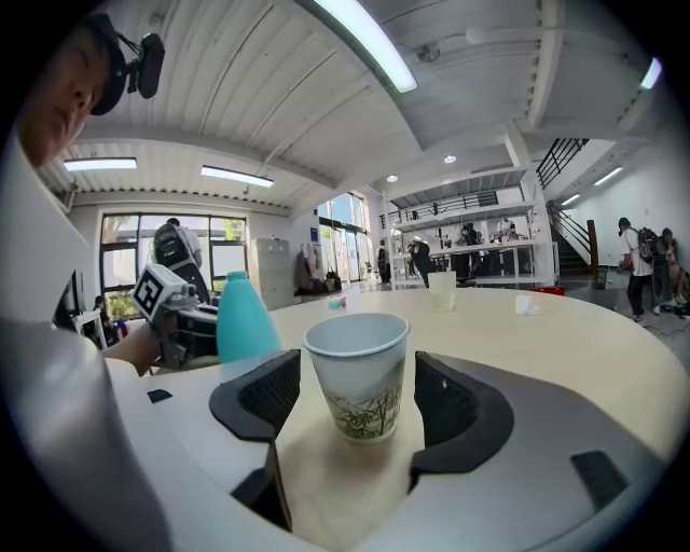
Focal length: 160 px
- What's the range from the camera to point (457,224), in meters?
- 2.20 metres
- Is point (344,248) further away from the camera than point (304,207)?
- yes
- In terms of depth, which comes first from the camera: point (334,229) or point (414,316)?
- point (414,316)
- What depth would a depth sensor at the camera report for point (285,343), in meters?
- 0.30 metres
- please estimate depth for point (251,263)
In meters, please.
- 3.75 metres
